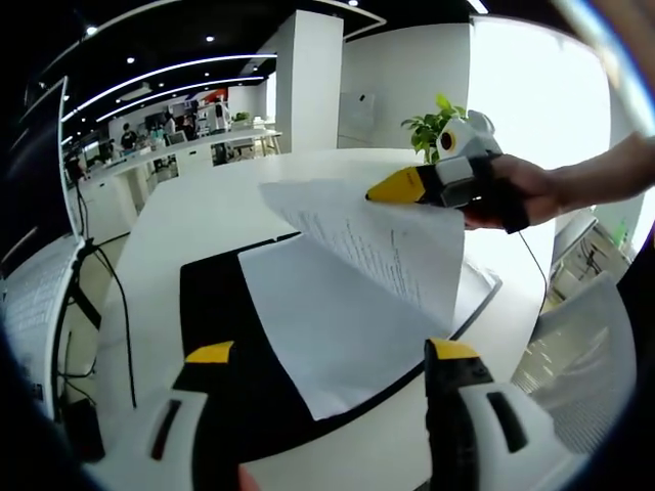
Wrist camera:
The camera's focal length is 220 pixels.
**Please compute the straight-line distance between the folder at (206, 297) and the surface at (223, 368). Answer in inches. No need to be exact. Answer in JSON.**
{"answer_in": 9}

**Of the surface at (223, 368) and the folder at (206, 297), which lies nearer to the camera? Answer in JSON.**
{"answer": "surface at (223, 368)"}

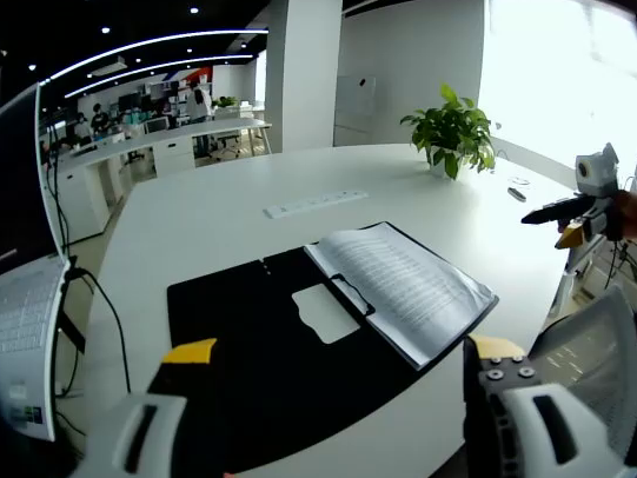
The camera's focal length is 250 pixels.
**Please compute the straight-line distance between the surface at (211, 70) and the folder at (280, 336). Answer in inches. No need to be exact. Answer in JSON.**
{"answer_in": 305}

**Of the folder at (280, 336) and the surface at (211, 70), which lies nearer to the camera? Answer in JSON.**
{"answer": "folder at (280, 336)"}

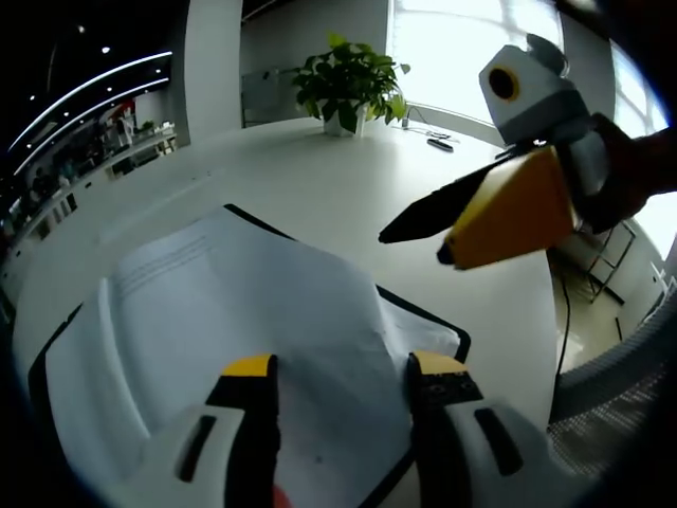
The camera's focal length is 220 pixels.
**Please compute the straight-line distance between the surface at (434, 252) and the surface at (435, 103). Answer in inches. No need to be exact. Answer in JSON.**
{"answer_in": 87}

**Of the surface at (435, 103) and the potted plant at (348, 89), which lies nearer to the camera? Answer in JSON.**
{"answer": "potted plant at (348, 89)"}

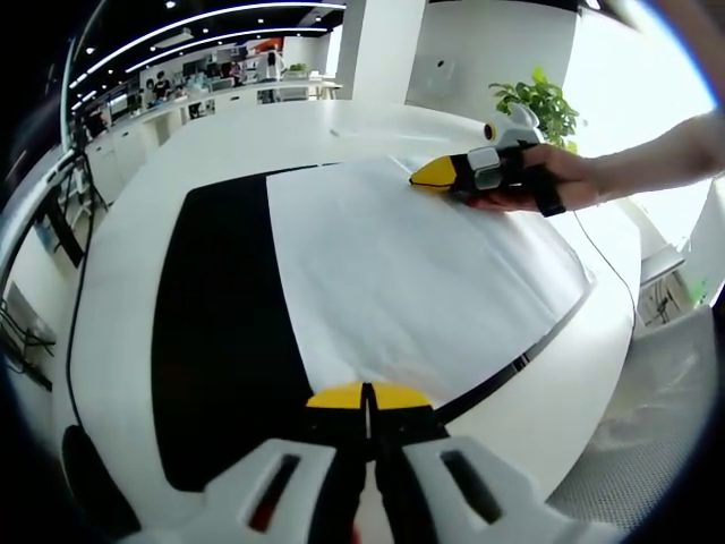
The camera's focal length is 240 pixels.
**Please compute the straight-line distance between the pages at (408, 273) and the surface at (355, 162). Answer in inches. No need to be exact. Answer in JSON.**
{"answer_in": 8}

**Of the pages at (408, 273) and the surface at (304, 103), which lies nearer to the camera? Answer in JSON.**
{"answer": "pages at (408, 273)"}

